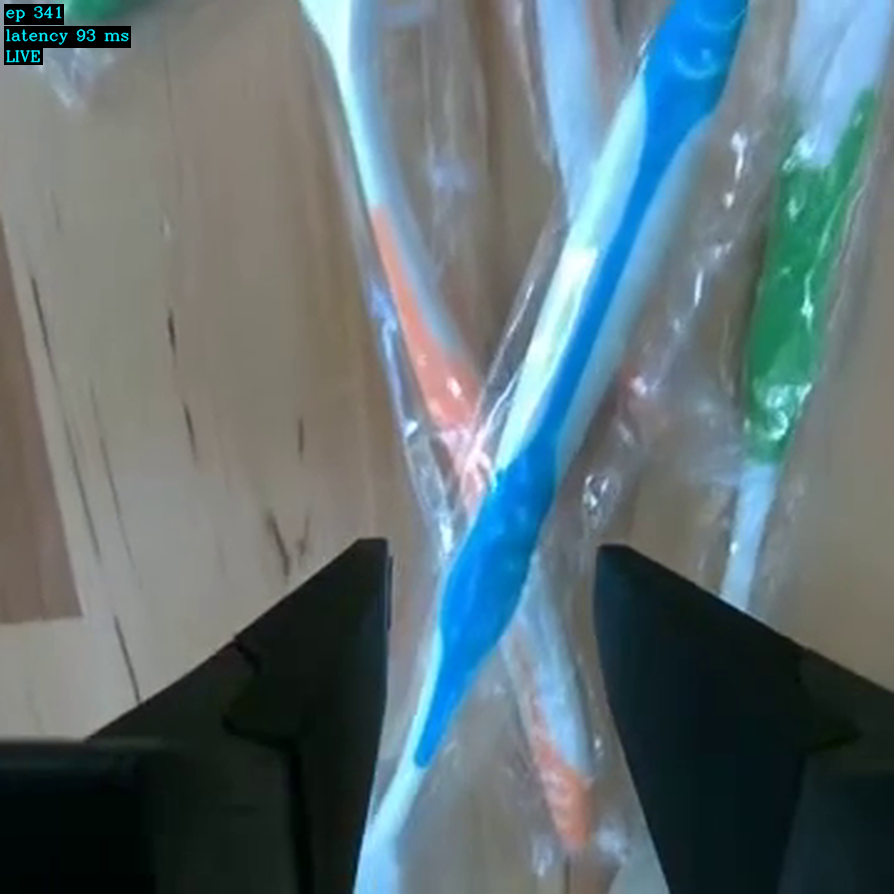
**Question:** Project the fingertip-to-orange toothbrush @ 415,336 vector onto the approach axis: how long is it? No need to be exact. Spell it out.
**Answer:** Twenty-seven millimetres

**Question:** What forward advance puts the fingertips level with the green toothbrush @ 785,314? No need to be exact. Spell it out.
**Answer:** Forty-one millimetres

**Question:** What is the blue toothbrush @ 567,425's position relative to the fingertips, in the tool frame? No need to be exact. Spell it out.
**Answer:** Right: twelve millimetres / up: seventeen millimetres / forward: twenty-three millimetres

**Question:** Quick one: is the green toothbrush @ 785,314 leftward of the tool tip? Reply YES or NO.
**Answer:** NO

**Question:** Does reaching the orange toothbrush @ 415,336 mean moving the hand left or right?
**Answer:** Left

